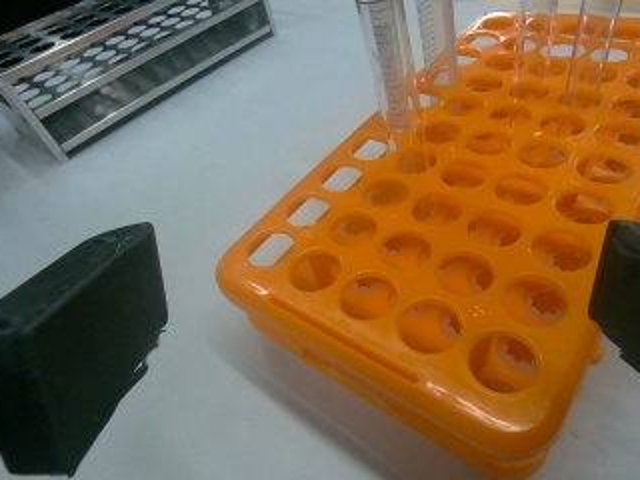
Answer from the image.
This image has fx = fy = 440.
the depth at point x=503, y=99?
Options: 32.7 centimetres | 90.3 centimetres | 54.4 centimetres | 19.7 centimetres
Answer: 19.7 centimetres
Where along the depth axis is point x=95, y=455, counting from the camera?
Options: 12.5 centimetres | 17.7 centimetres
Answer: 17.7 centimetres
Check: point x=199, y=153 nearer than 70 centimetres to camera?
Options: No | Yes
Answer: Yes
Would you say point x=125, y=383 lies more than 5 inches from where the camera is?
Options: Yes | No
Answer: No
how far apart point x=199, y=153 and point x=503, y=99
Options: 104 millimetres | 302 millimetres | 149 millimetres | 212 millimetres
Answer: 212 millimetres
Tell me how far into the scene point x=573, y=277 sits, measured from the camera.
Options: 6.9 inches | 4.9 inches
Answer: 4.9 inches
